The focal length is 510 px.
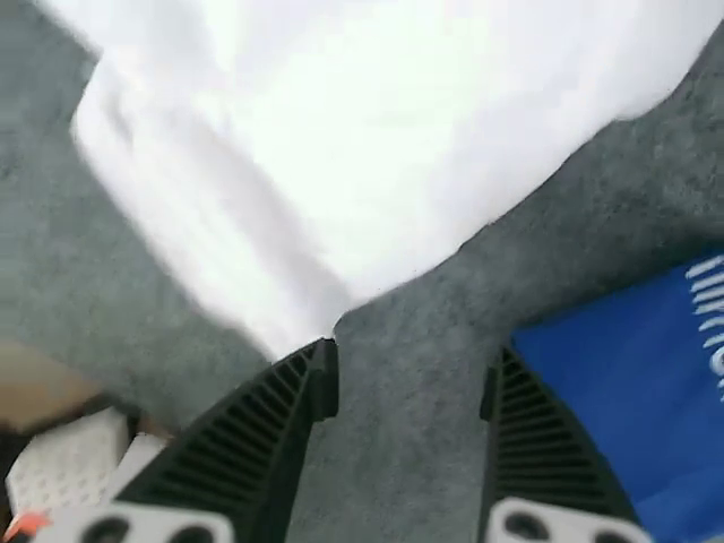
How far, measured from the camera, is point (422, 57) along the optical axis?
0.608 ft

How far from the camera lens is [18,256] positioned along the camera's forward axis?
0.21 meters

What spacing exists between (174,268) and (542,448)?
168 mm

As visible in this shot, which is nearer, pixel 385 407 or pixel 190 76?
pixel 190 76

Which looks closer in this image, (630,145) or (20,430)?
(630,145)

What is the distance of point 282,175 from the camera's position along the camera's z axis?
0.659 feet

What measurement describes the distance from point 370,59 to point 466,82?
0.04 m

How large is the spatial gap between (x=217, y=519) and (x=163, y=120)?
0.525 ft

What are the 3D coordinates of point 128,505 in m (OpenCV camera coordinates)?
(-0.036, 0.034, 0.075)

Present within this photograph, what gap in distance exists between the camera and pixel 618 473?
0.21m

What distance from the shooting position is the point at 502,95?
19.0 centimetres

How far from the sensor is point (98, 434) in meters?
0.23

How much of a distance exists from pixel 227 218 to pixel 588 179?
0.14 m

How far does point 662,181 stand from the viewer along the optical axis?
0.20 meters

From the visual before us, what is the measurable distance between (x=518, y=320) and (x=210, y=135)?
5.89 inches

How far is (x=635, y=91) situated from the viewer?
0.19 metres

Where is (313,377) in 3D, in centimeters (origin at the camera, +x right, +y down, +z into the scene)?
(-1.4, 2.5, 11.9)

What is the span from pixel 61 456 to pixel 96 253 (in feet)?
0.32

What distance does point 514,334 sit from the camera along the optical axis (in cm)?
21.2

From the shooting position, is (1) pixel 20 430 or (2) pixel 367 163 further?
(1) pixel 20 430

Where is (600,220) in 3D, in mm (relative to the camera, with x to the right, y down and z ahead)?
(93, -21, 208)
